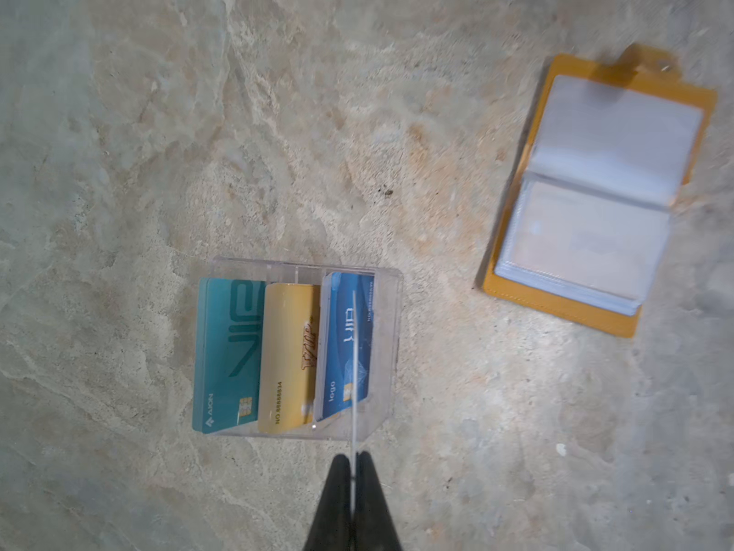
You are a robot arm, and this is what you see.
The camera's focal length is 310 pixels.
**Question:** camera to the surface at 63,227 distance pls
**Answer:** Approximately 260 millimetres.

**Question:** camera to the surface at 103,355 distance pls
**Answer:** Approximately 255 millimetres.

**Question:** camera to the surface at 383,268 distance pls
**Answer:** Approximately 238 millimetres.

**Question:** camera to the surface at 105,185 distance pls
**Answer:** Approximately 257 millimetres.

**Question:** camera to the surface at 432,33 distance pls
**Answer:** Approximately 239 millimetres.

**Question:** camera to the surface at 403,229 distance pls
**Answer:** Approximately 238 millimetres.

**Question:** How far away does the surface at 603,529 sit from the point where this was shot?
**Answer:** Approximately 225 millimetres.

